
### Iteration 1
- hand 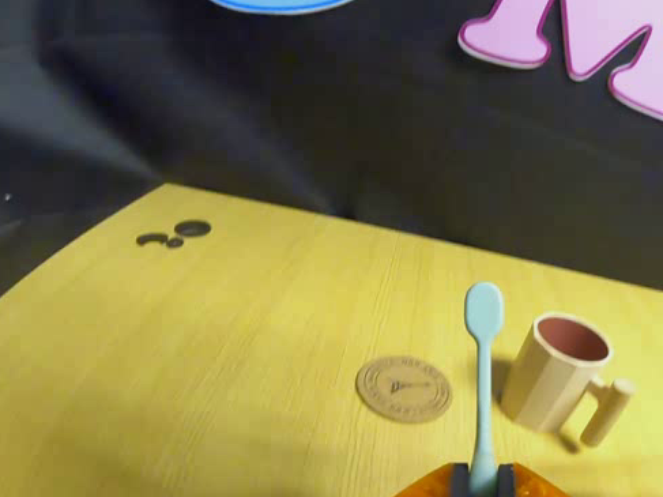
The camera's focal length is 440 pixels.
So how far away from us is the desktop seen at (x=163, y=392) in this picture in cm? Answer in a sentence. It's about 34.9 centimetres away.

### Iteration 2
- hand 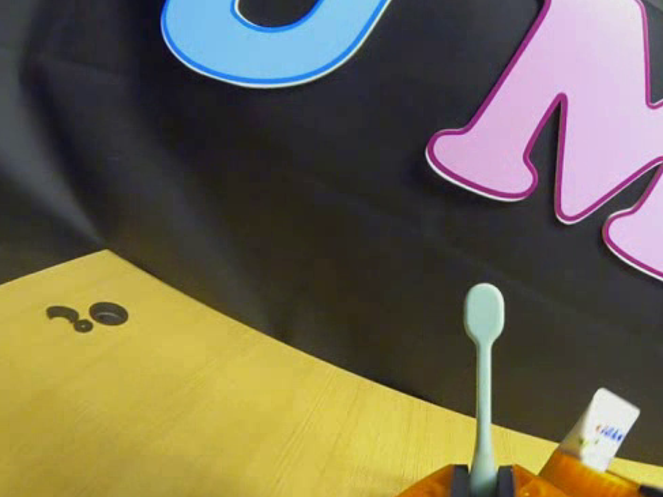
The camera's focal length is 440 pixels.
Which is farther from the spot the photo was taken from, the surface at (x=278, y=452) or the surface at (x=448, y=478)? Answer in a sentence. The surface at (x=278, y=452) is deeper.

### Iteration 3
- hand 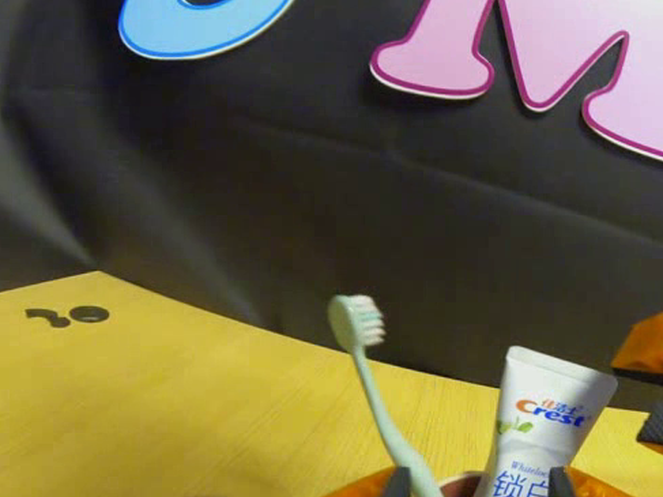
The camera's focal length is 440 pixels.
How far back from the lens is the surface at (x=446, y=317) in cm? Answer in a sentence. Its depth is about 45.4 centimetres.
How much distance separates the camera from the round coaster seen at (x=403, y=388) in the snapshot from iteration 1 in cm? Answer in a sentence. The camera is 38.3 centimetres from the round coaster seen at (x=403, y=388) in the snapshot from iteration 1.
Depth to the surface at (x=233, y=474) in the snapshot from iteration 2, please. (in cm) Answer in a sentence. The camera is 35.9 centimetres from the surface at (x=233, y=474) in the snapshot from iteration 2.
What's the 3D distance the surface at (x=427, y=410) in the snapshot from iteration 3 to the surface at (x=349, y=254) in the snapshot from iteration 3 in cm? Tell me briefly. Best guess: 20.3 centimetres.
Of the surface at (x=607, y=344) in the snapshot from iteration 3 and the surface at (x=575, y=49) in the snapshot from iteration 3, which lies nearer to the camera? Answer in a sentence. The surface at (x=575, y=49) in the snapshot from iteration 3 is the nearer one.
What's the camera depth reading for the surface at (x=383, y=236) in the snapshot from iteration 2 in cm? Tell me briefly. 48.6 centimetres from the camera.
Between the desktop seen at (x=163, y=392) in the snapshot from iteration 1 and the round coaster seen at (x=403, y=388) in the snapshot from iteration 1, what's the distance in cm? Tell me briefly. Just about 22.4 centimetres.
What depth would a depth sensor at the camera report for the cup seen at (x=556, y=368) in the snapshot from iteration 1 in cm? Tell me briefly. Depth: 29.8 centimetres.
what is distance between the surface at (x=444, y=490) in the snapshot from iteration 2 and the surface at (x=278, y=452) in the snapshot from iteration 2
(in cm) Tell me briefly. 35.0 centimetres or so.
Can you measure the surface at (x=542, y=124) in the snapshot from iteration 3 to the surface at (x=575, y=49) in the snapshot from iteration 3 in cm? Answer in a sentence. The distance is about 9.7 centimetres.
